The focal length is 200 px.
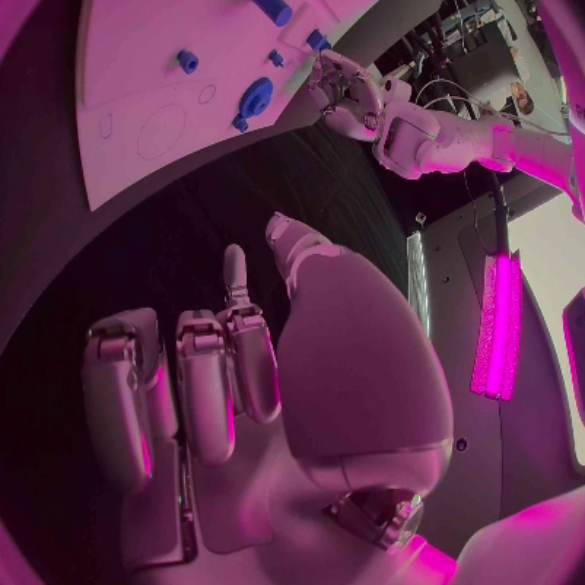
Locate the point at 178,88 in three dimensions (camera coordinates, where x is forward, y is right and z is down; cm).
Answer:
(13.1, -10.8, -15.8)

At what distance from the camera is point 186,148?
21.7cm

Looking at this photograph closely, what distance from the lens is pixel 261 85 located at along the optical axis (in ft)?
0.723

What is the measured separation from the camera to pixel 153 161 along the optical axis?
0.594 feet

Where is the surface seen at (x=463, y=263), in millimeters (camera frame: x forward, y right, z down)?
(1701, 1889, -255)

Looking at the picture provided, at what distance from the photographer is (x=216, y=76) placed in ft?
0.512

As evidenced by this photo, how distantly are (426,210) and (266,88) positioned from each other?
3.069 meters

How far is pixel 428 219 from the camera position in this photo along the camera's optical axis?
247.0 cm

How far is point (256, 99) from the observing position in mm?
236

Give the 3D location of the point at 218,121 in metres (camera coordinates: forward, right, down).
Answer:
(0.230, -0.105, -0.197)

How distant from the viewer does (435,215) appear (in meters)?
2.410

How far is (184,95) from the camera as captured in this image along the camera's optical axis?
14.4cm

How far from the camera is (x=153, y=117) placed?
5.25 inches
